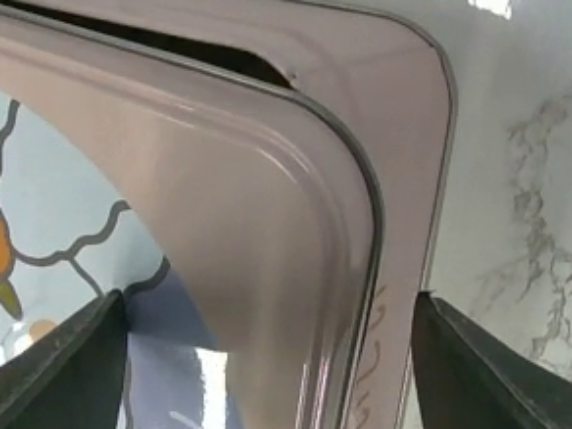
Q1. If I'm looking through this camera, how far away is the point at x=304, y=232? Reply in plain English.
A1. 0.119m from the camera.

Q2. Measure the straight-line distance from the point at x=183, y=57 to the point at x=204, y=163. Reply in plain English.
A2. Around 0.024m, point to point.

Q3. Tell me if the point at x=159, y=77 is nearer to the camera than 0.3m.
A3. Yes

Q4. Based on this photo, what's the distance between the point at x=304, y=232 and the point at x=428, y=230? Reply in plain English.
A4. The distance is about 0.065m.

